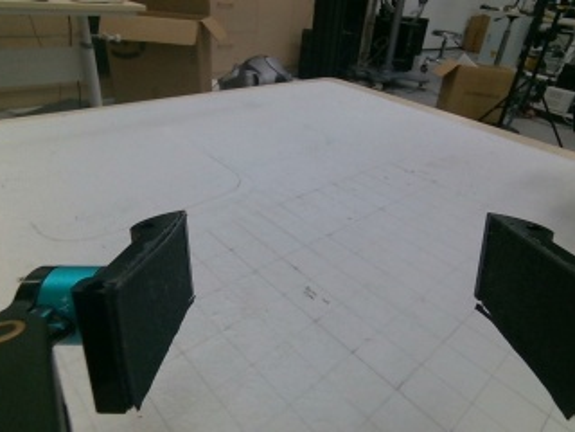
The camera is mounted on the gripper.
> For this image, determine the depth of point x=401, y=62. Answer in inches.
150.5 in.
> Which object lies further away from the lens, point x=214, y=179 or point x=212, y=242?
Point x=214, y=179.
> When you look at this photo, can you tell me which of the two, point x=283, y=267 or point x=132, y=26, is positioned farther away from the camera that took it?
Point x=132, y=26.
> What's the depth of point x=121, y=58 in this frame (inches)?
85.5 in.
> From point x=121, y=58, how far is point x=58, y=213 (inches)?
88.4 in.
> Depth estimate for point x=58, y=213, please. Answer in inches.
9.9 in.
